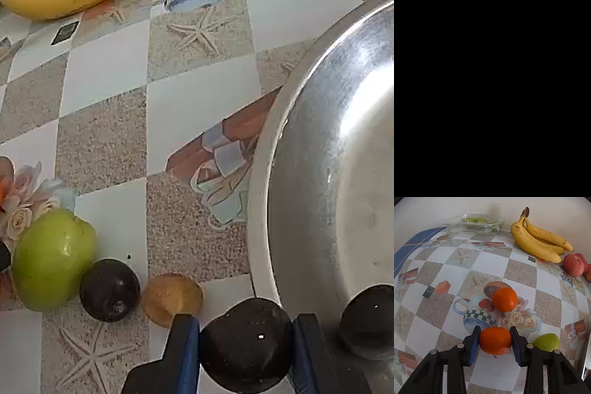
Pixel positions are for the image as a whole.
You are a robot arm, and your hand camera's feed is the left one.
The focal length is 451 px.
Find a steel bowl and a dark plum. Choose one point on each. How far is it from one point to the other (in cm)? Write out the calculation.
Steel bowl: at (315, 89), depth ≈ 18.6 cm
Dark plum: at (245, 345), depth ≈ 11.1 cm
Difference in the image plane ≈ 9.2 cm
Depth difference = 18.6 - 11.1 = 7.5 cm
Distance = √(difference in the image plane² + depth difference²) = √(9.2² + 7.5²) = 11.9 cm
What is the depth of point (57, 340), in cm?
21.3
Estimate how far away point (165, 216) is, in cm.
21.9
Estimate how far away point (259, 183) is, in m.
0.17
